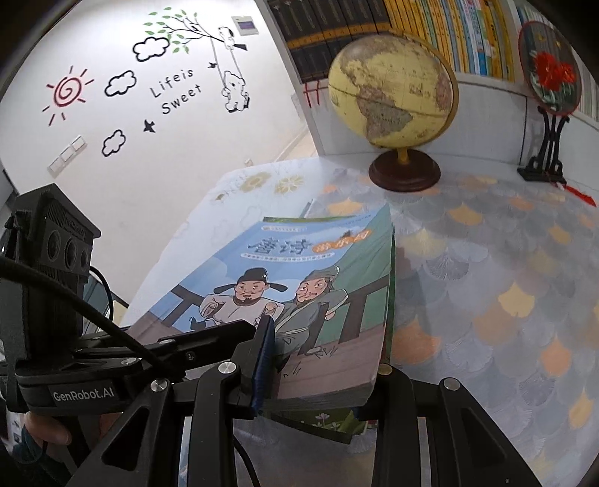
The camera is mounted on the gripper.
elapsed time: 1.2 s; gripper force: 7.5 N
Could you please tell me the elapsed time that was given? The elapsed time given is 1.2 s.
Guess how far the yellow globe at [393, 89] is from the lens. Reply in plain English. It's about 19.0 cm away.
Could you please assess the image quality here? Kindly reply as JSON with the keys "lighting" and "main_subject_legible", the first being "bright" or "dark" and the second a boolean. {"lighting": "bright", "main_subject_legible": true}
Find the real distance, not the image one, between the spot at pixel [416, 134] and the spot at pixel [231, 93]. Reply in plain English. About 182.2 cm, straight-line.
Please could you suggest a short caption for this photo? Gripper reaching for an illustrated book
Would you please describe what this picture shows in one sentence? A black gripper is positioned around an illustrated book on a table with a scale-patterned covering, with a globe, a decorative round fan-like ornament on a stand, a row of books and a decorated white wall behind it.
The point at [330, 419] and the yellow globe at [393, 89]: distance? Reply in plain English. About 32.5 cm.
